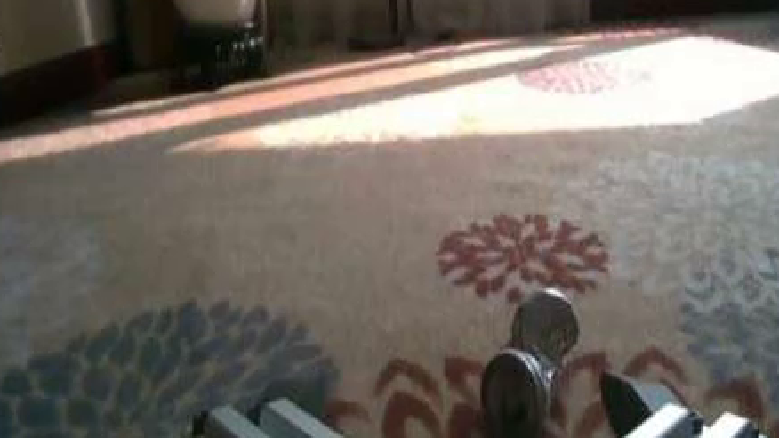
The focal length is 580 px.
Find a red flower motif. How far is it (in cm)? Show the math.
Location: (513, 257)
Edge pixels: (438, 262), (606, 254)
Apparent size = sqrt((606 - 438)**2 + (262 - 254)**2) = 168 px
Real size ~ 20.3 cm
Distance = focal length * real size / apparent size = 580 * 20.3 / 168 = 70.1 cm
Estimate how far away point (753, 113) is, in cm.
113.0
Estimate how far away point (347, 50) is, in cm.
206.9
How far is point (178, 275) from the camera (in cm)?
71.4
